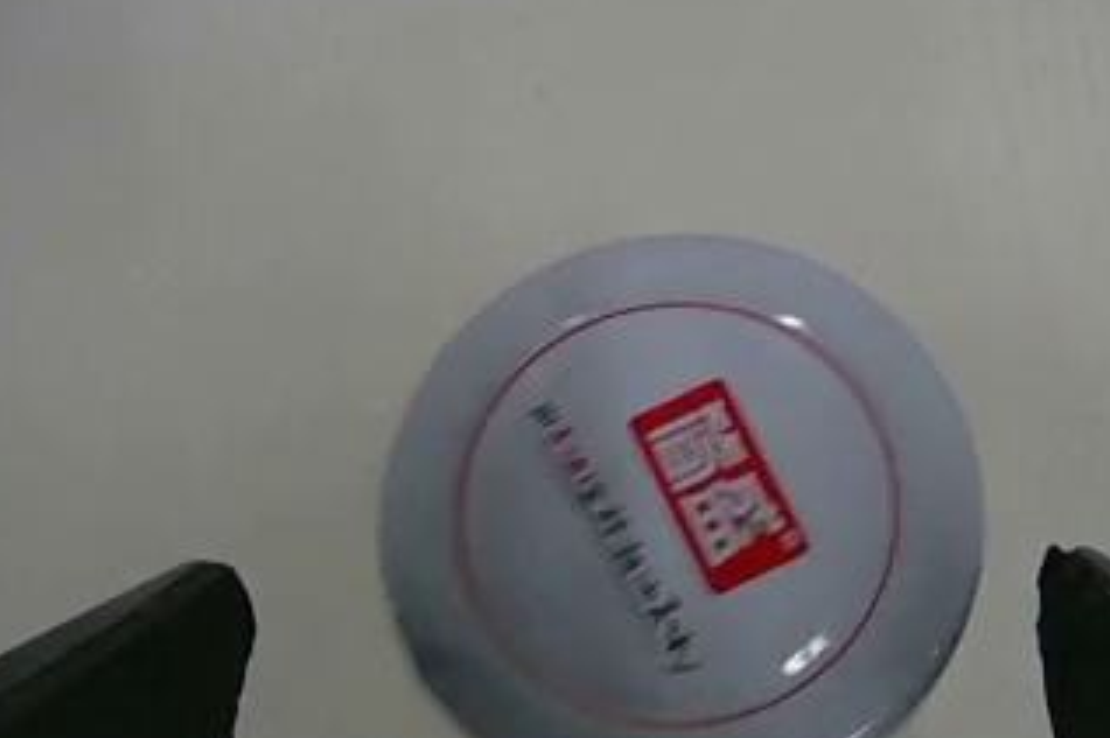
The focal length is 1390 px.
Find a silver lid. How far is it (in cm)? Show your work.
Location: (688, 529)
Edge pixels: (473, 735), (892, 317)
Size in pixels = √((892 − 473)² + (735 − 317)²) = 592 px
True size ≈ 6.0 cm
Depth = focal length × true size / size in pixels = 1390 × 6.0 / 592 = 14.1 cm
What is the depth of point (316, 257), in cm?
25.4
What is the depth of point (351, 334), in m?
0.248
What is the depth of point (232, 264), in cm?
25.4
